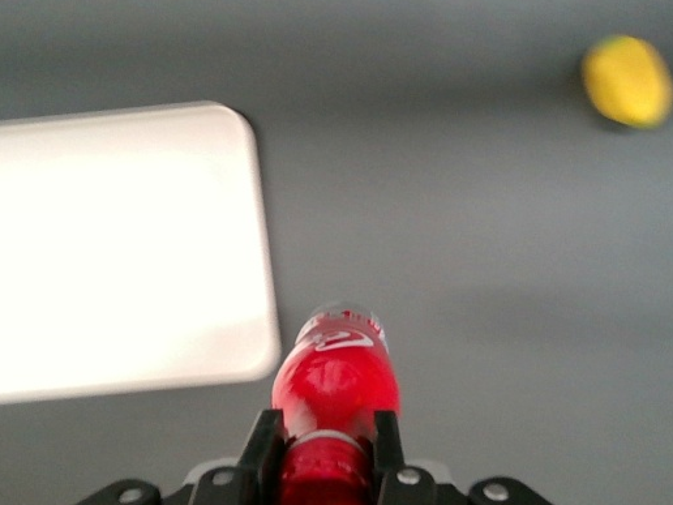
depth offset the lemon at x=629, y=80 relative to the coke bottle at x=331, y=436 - 30.4 centimetres
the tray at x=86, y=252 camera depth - 48.6 centimetres
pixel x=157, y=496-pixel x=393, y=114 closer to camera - pixel x=157, y=496
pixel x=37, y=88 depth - 47.1 centimetres
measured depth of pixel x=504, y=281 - 48.9 centimetres
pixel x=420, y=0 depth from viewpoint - 46.3 centimetres
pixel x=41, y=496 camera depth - 51.5 centimetres
